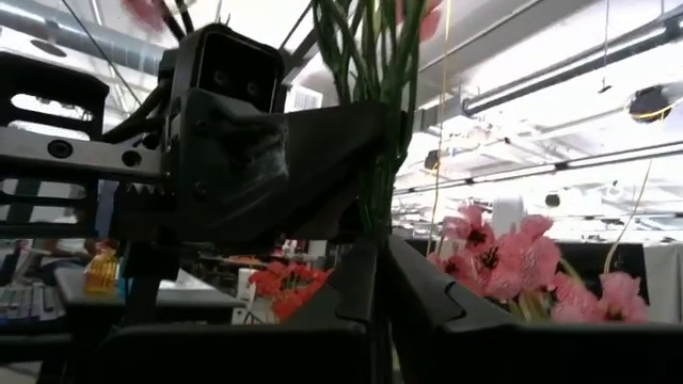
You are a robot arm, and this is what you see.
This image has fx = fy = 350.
Would the spot at pixel (581,86) be more than 1.6 m from the camera in this shot?
yes

I'd like to know how much farther the spot at pixel (614,131) is than the spot at pixel (291,190) from where the camera is. Measure in m.
3.1 m

Please compare the spot at pixel (529,154) and the spot at pixel (90,17) and say which is nearer to the camera.
the spot at pixel (90,17)

The spot at pixel (535,160) is how far from the camera, in m?
4.0 m

does the spot at pixel (213,29) exceed 0.4 m in distance from the camera
no

The spot at pixel (614,131) and the spot at pixel (291,190): distance, in m?
4.1 m

